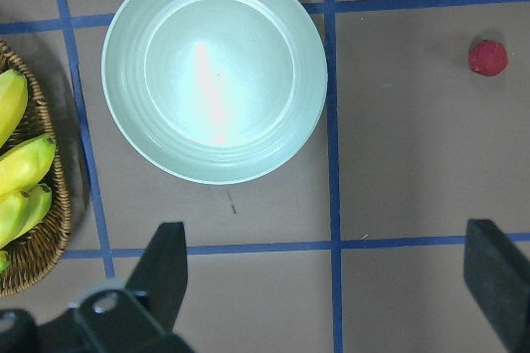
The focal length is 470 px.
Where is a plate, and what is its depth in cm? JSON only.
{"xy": [216, 71], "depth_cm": 41.9}
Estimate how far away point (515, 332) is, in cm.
10.8
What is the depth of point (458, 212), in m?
0.46
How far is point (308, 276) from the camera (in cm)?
48.3
